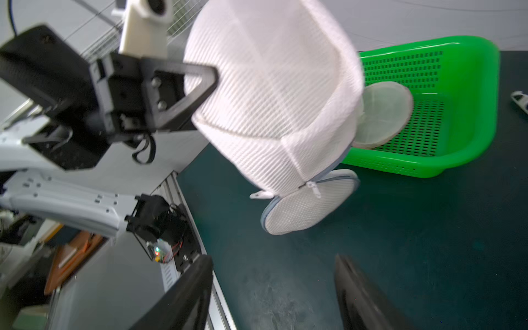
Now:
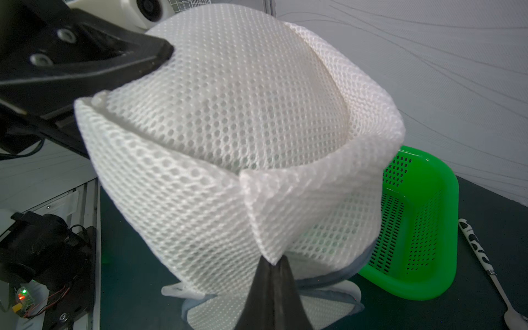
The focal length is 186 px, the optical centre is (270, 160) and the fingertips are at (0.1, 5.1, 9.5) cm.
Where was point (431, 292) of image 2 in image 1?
[475, 151]
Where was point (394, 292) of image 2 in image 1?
[440, 166]
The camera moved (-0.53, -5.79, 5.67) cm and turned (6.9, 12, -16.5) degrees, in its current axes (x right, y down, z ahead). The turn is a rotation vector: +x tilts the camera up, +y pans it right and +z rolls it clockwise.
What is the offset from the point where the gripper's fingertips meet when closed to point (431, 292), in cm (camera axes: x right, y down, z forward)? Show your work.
Same point in image 1: (475, 151)
Lens distortion: small, but non-square pixels can throw off triangulation
Depth by eye ≈ 21.9 cm
Right of the camera ≈ 19.0 cm
Down from the camera ≈ 14.6 cm
Offset = (right, down, depth) - fingertips = (19.0, 14.6, 21.9) - (0.1, 5.1, 9.5) = (18.9, 9.5, 12.4) cm
Between the fingers? no
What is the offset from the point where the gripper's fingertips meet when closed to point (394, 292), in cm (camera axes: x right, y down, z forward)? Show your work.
Same point in image 1: (440, 166)
Lens distortion: small, but non-square pixels can throw off triangulation
Depth by eye ≈ 22.9 cm
Right of the camera ≈ 15.2 cm
Down from the camera ≈ 15.3 cm
Offset = (right, down, depth) - fingertips = (15.2, 15.3, 22.9) - (0.1, 5.1, 9.5) = (15.1, 10.2, 13.4) cm
Between the fingers? no
